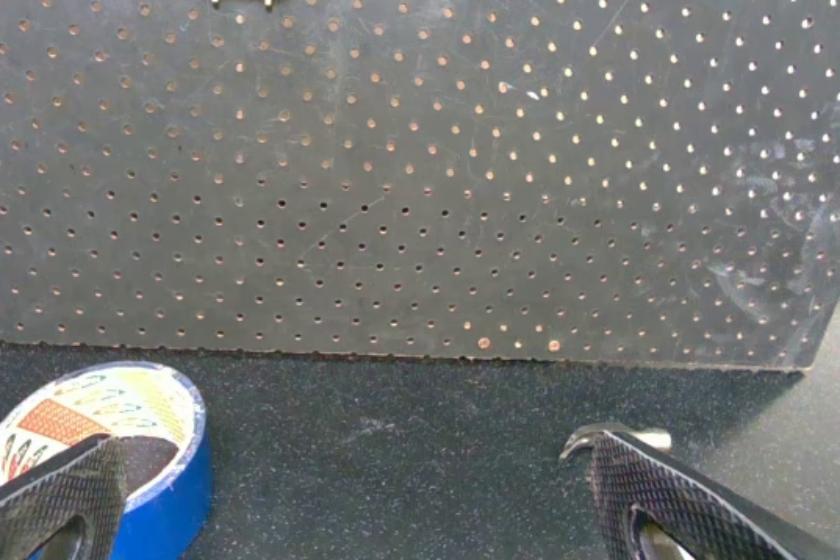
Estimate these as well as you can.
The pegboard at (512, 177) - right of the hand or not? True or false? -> true
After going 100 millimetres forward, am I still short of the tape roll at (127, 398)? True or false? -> true
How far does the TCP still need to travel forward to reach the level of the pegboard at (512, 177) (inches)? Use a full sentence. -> The remaining forward travel before the fingers are even with the pegboard at (512, 177) is 9.5 inches.
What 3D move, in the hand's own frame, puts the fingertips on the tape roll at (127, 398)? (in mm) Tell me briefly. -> You'd move 124 millimetres left, 106 millimetres down and 131 millimetres forward.
